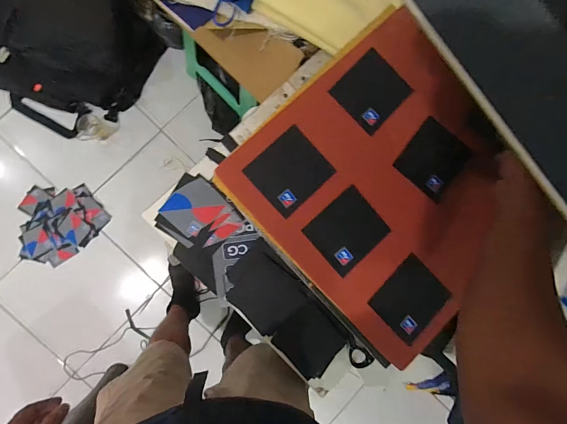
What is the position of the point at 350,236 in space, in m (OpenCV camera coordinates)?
(0.095, 0.035, 0.453)

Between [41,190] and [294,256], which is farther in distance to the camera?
[41,190]

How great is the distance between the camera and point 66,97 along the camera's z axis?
3.660 ft

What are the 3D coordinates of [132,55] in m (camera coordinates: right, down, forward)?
(-0.541, -0.562, 1.152)

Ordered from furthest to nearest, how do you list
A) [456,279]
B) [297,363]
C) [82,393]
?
1. [82,393]
2. [297,363]
3. [456,279]

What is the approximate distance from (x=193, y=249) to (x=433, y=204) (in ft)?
1.291

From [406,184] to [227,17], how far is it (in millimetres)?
418

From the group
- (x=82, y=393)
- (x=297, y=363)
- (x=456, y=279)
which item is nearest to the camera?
(x=456, y=279)

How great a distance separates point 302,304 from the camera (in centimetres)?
57.8

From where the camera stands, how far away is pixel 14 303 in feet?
3.544

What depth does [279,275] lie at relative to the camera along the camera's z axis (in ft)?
1.914

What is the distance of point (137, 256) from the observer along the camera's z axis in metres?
1.177

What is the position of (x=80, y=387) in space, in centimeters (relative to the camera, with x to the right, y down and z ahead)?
(-68.4, 59.2, 108.7)

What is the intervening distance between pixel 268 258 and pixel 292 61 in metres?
0.369

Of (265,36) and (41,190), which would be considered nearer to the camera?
(265,36)

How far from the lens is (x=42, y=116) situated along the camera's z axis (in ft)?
3.653

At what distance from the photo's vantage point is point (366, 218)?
45.7 centimetres

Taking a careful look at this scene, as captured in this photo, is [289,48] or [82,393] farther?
[82,393]

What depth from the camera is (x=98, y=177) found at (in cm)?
111.9

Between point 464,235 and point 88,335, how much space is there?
1.217m

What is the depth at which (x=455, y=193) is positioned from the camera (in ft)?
1.404

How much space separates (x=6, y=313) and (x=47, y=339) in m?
0.159

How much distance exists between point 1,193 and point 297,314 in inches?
43.55
